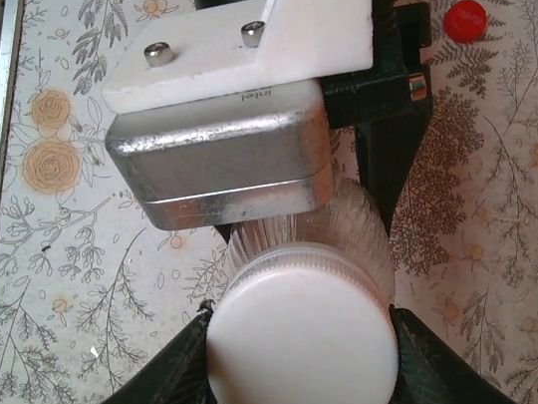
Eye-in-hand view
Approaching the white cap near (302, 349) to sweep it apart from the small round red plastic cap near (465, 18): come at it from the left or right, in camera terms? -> right
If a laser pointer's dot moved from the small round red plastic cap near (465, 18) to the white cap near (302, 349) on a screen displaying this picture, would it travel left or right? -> left
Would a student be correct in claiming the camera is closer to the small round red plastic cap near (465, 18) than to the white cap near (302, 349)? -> no
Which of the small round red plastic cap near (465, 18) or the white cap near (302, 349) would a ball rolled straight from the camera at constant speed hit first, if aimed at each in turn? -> the white cap
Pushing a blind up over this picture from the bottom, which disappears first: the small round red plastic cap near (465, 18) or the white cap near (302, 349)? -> the white cap
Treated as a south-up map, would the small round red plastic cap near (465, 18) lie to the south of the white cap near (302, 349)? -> yes
